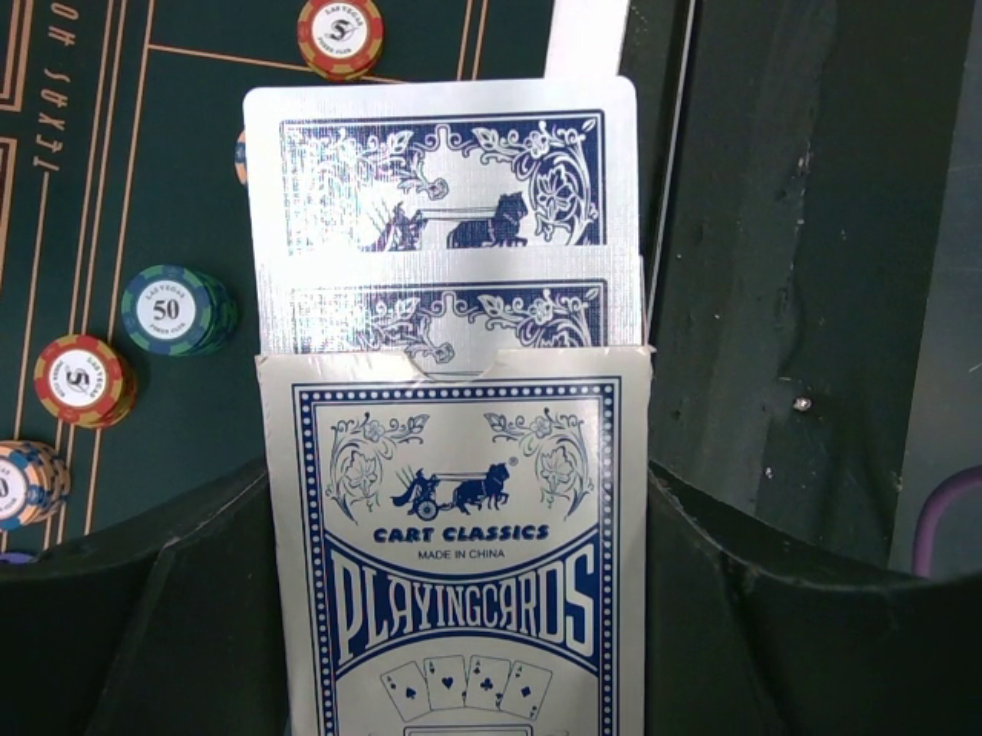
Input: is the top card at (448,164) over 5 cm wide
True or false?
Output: False.
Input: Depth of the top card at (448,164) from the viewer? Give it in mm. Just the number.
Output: 97
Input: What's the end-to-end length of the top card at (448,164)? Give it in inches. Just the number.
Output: 2.4
